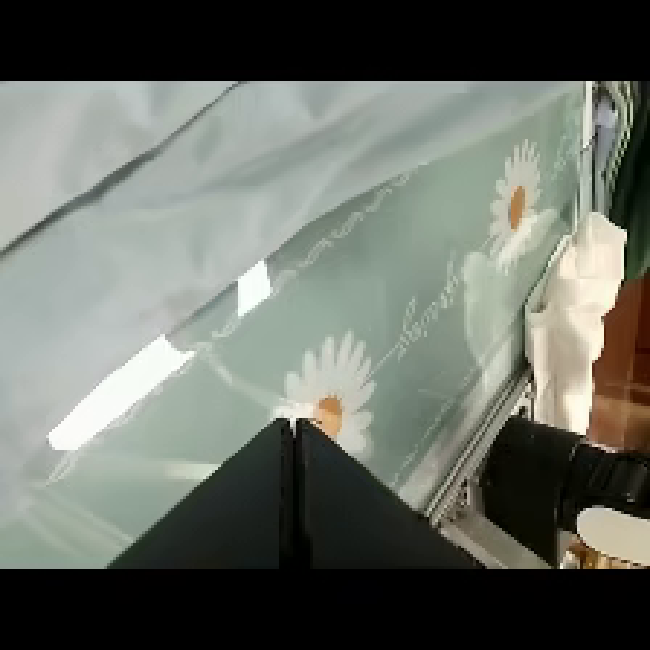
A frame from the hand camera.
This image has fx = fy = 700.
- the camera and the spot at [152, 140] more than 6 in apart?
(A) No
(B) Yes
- B
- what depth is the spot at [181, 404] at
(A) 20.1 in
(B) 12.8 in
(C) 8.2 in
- B
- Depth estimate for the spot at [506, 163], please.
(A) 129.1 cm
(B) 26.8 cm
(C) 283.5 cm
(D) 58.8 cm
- D
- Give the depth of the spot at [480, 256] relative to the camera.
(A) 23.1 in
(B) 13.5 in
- A
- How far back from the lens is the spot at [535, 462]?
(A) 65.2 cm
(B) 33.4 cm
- A
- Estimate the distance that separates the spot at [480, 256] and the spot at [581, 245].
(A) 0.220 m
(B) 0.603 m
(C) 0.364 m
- A
